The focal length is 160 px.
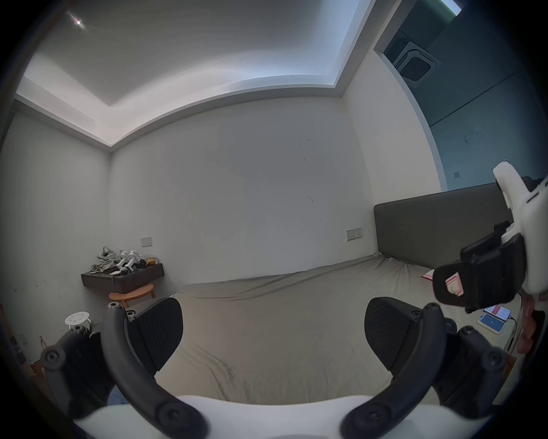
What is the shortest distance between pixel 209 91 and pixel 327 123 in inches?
54.17

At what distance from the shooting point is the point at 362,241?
4.822 feet

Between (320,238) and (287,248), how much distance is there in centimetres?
31.9

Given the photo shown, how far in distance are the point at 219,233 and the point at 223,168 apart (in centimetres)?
61.7

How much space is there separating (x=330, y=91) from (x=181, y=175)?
190.4 centimetres

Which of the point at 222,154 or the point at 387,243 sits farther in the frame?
the point at 222,154

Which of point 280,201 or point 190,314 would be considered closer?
point 190,314

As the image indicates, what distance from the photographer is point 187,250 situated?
4.712ft

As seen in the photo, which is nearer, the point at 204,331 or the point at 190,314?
the point at 204,331

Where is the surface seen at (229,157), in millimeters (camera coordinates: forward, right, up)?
(1464, -432, 615)

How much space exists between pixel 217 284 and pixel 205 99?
189.5 cm

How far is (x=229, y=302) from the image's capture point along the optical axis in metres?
0.992

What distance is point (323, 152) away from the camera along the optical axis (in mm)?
1483

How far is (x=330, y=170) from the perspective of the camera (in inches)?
58.25

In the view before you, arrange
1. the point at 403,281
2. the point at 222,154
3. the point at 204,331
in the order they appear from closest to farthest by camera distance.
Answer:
the point at 204,331 < the point at 403,281 < the point at 222,154

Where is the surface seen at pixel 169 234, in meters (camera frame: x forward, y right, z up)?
(1.435, -1.078, -0.143)

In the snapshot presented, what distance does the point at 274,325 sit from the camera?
0.684 m

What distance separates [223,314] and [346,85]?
7.872 feet

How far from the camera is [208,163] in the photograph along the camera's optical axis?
145.8 centimetres

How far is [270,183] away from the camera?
1.466 metres

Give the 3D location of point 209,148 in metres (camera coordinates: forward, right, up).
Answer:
(1.461, -0.664, 0.730)

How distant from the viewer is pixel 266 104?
148.4cm

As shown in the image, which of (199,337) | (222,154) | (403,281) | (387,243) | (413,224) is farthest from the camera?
(222,154)
